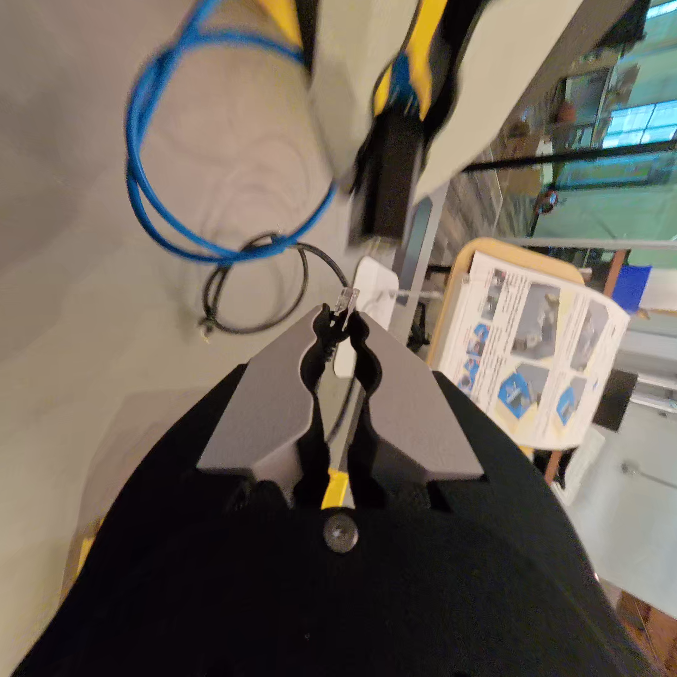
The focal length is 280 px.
distance camera the spot at [219, 176]
a. 45.7 cm
b. 28.4 cm
b.
Estimate the camera's range to the spot at [418, 481].
a. 1.4 cm
b. 3.8 cm
c. 6.3 cm
d. 2.3 cm
c.
How far does the spot at [660, 381] lie from the point of view of this shot?
a. 49.8 cm
b. 92.0 cm
c. 313.3 cm
d. 169.8 cm
c.
How much extra distance from the camera does the spot at [470, 188] have compared with the spot at [147, 407]?
a. 168.6 cm
b. 392.8 cm
c. 599.5 cm
d. 257.3 cm
d.
From where this photo was taken, how far away is the spot at [574, 190]?
a. 108.6 cm
b. 226.8 cm
c. 473.5 cm
c.
How far off is the spot at [574, 190] from the spot at [147, 407]?
a. 1490.2 cm
b. 657.4 cm
c. 989.8 cm
d. 436.7 cm
b.
